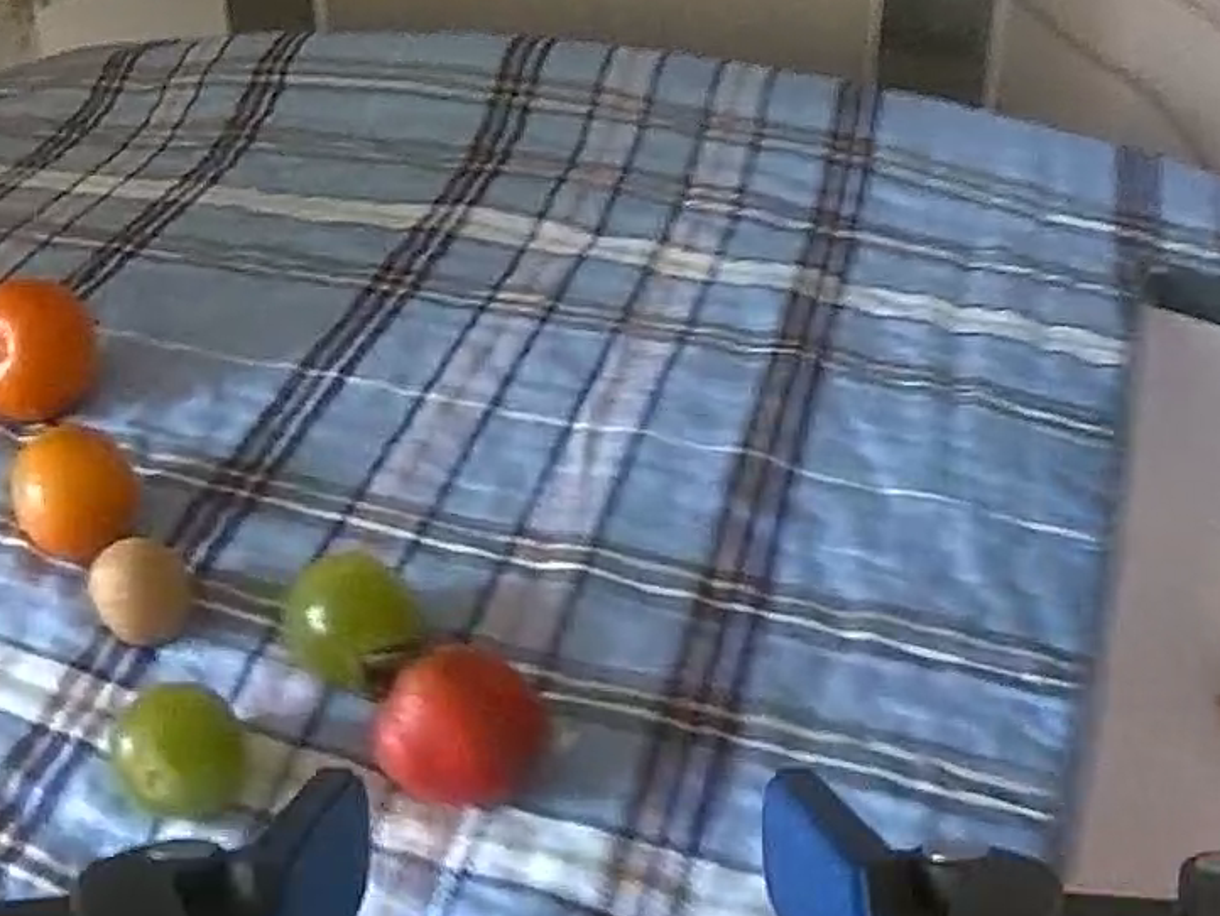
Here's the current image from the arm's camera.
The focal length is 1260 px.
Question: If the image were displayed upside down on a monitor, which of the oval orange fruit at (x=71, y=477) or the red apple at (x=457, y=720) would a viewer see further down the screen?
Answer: The oval orange fruit

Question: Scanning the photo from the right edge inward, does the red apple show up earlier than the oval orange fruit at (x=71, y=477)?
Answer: Yes

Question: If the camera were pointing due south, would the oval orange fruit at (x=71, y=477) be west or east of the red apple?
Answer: East

